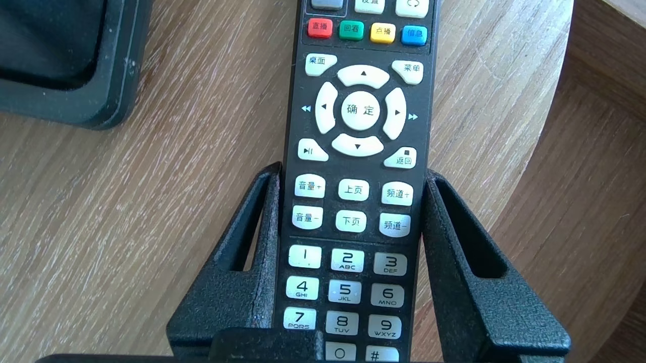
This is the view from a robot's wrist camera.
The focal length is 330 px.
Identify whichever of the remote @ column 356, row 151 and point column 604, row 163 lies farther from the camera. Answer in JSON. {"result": "point column 604, row 163"}
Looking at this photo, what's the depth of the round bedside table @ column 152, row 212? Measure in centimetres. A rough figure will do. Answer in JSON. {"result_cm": 14}
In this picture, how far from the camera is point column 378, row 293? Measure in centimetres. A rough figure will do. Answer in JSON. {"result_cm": 10}
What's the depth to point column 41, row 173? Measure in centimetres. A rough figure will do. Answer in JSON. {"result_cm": 14}
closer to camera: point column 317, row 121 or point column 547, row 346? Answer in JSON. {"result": "point column 547, row 346"}
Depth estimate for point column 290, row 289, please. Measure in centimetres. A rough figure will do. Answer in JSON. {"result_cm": 10}
